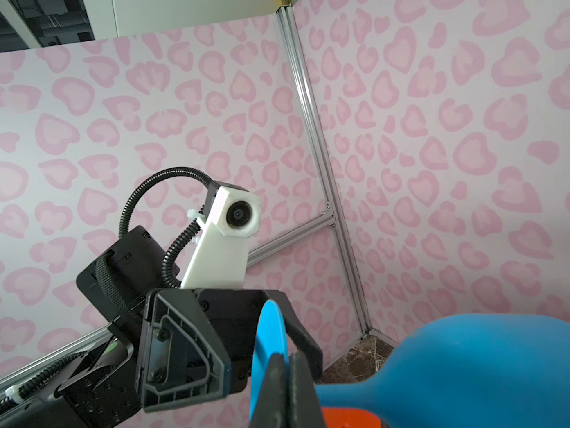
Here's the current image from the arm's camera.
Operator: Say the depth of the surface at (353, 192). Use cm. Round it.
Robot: Close to 79 cm.
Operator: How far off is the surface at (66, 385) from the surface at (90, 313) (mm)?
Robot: roughly 429 mm
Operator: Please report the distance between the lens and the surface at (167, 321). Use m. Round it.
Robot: Approximately 0.17 m.
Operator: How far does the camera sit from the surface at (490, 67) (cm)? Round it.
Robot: The depth is 43 cm.
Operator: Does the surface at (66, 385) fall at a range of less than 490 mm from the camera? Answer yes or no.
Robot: yes
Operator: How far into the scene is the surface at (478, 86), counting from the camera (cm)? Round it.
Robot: 45 cm or so.
